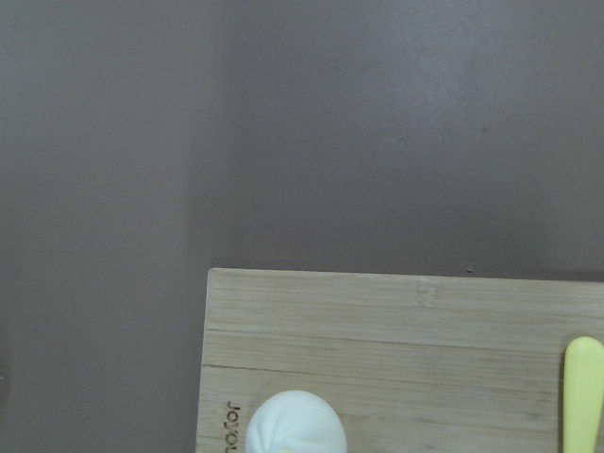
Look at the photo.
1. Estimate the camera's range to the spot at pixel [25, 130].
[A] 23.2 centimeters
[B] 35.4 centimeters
B
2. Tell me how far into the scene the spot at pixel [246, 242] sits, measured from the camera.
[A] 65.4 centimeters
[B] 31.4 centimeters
B
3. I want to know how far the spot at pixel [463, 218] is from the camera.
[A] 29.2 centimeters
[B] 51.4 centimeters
A
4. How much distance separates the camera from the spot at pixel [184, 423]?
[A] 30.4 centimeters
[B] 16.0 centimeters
A
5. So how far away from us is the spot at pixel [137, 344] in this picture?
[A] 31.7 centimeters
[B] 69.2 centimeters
A
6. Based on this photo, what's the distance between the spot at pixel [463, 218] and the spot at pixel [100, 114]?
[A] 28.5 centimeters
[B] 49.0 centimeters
A
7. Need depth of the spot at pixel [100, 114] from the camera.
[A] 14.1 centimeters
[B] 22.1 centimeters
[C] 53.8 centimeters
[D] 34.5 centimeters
D
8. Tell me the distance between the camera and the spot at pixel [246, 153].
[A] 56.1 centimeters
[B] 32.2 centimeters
B
